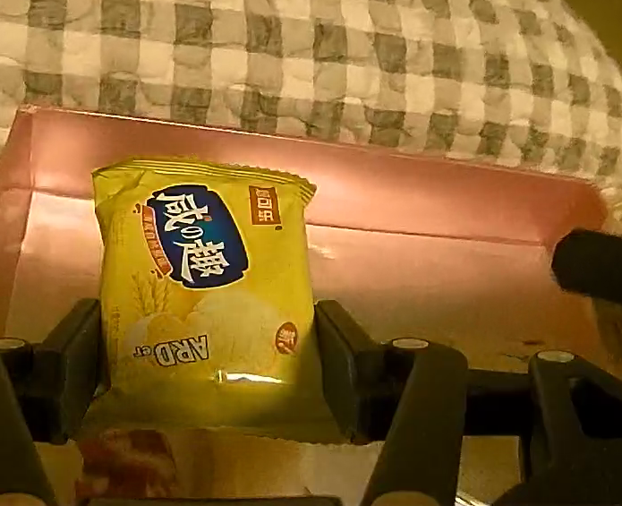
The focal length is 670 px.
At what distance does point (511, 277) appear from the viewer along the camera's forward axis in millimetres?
301

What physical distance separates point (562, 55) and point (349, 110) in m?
0.139

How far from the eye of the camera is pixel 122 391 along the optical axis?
136 millimetres

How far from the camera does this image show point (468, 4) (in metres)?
0.322

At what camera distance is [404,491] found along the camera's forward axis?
6.9 cm

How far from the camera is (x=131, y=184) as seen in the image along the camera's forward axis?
164 millimetres

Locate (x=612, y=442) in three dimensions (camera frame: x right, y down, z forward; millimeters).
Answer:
(38, 24, 75)

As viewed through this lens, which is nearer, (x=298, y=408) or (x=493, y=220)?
(x=298, y=408)

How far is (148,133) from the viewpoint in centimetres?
23.5

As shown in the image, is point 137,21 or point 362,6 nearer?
point 137,21

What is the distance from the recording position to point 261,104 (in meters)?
0.278

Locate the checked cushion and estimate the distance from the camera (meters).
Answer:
(169, 0), 0.258 meters

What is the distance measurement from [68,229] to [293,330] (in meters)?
0.132

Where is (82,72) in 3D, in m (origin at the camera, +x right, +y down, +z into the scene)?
(-0.090, -0.071, 0.247)

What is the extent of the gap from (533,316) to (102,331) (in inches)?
8.30

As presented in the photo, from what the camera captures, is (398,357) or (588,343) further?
(588,343)

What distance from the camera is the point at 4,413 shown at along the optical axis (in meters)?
0.077

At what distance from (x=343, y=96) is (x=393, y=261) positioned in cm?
7.6

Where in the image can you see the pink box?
(438,215)

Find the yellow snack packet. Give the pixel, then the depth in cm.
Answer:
[209,295], 14.8 cm
